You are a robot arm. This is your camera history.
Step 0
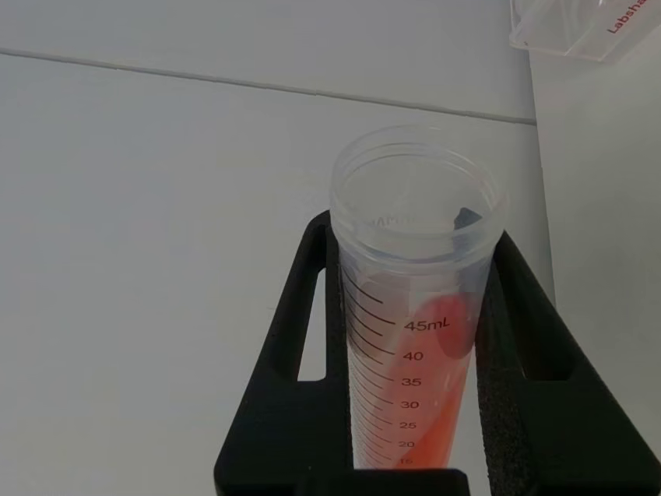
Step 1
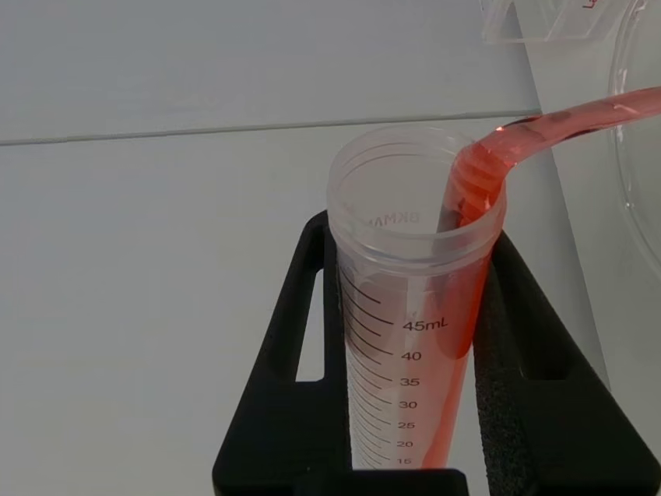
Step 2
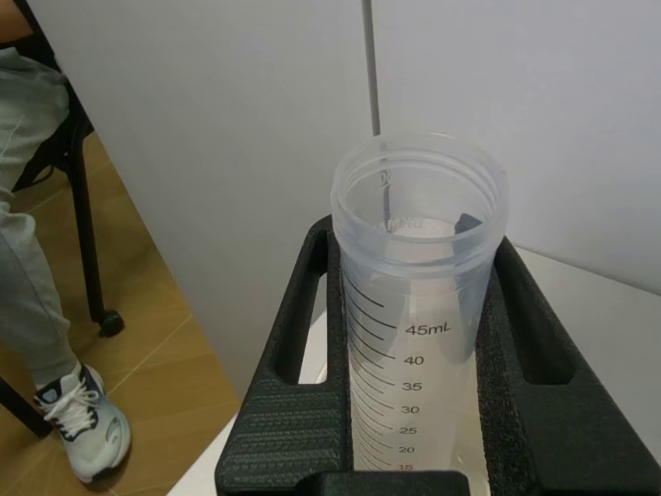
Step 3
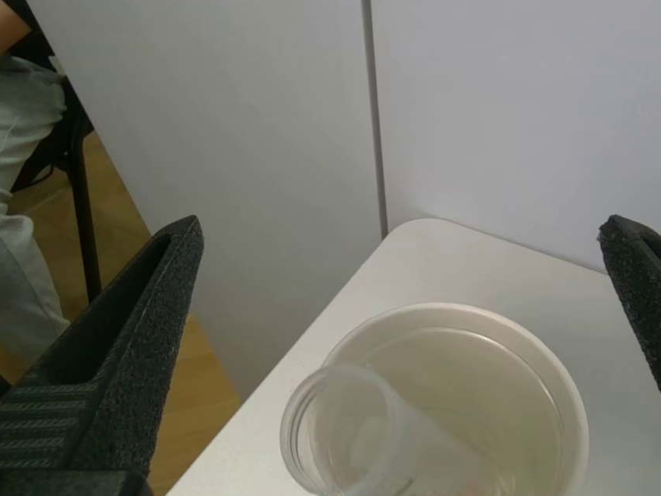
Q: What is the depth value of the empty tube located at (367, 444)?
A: Roughly 15.8 cm.
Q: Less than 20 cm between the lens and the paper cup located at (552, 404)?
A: Yep.
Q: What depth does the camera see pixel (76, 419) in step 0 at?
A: Estimated at 32.9 cm.
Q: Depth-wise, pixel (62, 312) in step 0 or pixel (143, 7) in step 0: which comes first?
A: Pixel (62, 312) in step 0 sits closer.
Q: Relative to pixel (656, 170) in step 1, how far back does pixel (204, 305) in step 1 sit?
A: 10.1 cm more distance.
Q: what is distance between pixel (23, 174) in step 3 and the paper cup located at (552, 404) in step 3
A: It comes to 125.6 cm.
